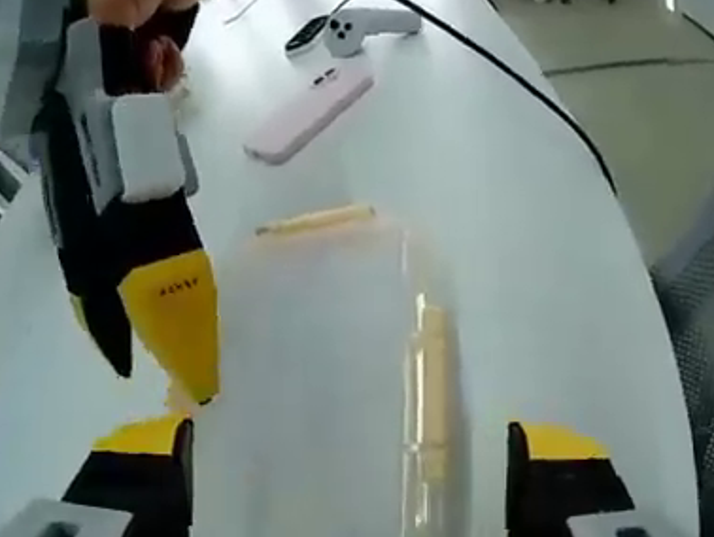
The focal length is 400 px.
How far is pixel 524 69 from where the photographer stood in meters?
0.334

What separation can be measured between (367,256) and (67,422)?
29.6cm

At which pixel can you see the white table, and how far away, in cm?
[552, 207], 23.6 cm

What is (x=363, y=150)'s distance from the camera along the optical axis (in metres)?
0.331

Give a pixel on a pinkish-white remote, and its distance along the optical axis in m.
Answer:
[308,112], 0.386 m

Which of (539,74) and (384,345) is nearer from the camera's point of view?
(384,345)

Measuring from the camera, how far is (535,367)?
185mm

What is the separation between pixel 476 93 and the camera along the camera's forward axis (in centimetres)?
33.1

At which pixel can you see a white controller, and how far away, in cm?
(361, 27), 44.2 cm

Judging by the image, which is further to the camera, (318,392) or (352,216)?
(352,216)

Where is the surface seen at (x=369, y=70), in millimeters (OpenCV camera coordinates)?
(15, -227, 421)

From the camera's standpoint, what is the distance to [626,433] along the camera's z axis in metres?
0.147

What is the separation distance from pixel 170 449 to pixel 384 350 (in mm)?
146

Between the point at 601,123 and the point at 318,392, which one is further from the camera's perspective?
the point at 601,123

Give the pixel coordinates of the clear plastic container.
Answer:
[323, 416]

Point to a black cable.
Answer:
(499, 63)

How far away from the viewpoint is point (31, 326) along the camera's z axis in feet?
1.206

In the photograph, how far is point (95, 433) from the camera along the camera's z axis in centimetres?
24.5

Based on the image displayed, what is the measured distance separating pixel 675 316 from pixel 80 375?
44.9cm

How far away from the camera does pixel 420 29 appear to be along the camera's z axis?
45.2 centimetres

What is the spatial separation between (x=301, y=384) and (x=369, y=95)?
299mm

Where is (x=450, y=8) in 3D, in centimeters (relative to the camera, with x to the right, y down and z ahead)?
(13.7, -37.2, 47.7)
